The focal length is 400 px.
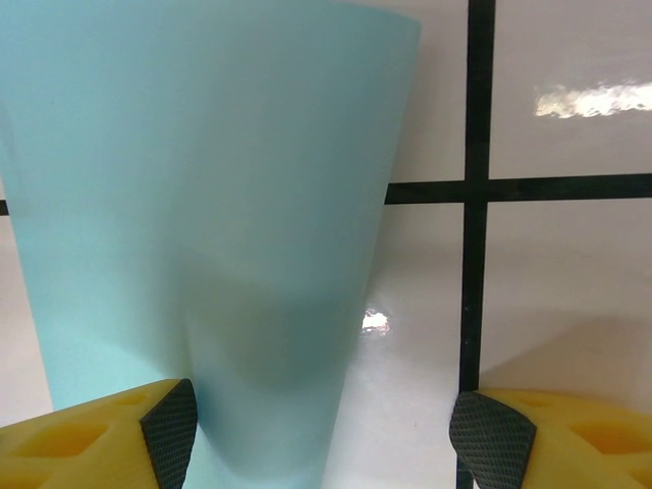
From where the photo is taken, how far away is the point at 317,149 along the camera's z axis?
0.07 metres

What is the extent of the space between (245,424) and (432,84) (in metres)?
0.08

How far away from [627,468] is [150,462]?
0.08 meters

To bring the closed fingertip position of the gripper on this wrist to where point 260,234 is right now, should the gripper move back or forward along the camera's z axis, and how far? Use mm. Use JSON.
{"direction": "back", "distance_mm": 18}

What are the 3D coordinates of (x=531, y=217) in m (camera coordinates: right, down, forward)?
(0.033, -0.005, 0.064)

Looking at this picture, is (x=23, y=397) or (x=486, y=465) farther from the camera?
(x=23, y=397)

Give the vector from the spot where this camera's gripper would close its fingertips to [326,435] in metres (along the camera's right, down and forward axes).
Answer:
(-0.002, 0.009, 0.001)

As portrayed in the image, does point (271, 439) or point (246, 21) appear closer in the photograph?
point (246, 21)

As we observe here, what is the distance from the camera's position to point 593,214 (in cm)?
6.2

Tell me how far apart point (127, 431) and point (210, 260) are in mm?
33

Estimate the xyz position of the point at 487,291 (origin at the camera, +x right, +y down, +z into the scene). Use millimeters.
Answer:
(29, 8, 71)

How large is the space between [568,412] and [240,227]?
68 mm

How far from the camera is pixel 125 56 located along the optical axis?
69 mm

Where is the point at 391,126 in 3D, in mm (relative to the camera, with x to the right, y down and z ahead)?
(10, -19, 63)

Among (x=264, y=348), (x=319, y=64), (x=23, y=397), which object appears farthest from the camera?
(x=23, y=397)

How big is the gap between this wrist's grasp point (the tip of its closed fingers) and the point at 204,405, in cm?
3.2

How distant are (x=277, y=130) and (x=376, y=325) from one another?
41 millimetres

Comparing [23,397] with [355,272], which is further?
[23,397]

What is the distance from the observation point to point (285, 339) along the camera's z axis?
0.08m

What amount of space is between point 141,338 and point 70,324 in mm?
21

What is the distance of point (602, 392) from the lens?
7.3cm

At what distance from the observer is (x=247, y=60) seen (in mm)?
64

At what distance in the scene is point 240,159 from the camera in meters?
0.07

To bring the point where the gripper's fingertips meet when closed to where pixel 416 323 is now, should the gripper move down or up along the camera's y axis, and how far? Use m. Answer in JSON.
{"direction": "up", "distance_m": 0.020}

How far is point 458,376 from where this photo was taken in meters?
0.08

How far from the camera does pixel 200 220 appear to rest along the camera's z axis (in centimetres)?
7.8

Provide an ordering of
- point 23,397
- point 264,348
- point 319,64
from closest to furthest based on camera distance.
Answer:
1. point 319,64
2. point 264,348
3. point 23,397
